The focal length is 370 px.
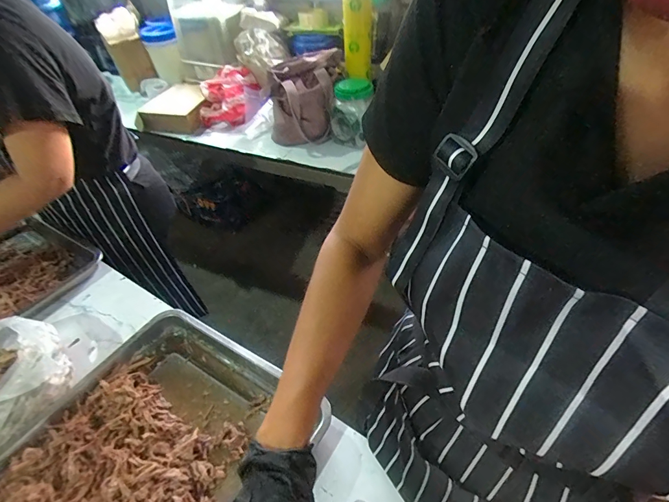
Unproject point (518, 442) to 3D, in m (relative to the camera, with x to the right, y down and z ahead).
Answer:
(0.112, 0.116, 0.225)

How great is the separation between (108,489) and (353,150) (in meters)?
1.007

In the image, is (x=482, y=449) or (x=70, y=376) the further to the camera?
(x=70, y=376)

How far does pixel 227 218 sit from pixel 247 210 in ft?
0.364

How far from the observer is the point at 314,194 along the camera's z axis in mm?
2014

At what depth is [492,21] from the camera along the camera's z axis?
0.626 ft

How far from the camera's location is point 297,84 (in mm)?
1196

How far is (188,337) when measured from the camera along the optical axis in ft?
2.265

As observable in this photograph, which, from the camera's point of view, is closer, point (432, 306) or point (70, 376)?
point (432, 306)

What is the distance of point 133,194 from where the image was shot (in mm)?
911

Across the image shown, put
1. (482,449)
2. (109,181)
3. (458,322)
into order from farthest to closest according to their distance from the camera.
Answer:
(109,181)
(482,449)
(458,322)

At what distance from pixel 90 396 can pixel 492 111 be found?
27.47 inches

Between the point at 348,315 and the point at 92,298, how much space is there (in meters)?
0.692

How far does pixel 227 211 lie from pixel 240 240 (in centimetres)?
17.0

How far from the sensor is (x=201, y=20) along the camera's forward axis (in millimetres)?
1390

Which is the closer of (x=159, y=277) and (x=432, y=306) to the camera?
(x=432, y=306)

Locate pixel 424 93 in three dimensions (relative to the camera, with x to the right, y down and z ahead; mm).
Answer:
(58, -101, 239)

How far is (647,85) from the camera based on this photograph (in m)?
0.154

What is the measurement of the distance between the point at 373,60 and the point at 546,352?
1323 millimetres

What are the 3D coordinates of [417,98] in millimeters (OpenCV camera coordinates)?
(55, -100, 245)

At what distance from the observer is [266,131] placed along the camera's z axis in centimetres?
137.6

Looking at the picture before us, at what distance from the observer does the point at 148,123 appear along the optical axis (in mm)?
1383

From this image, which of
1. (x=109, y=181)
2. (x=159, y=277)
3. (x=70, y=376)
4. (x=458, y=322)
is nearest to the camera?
(x=458, y=322)
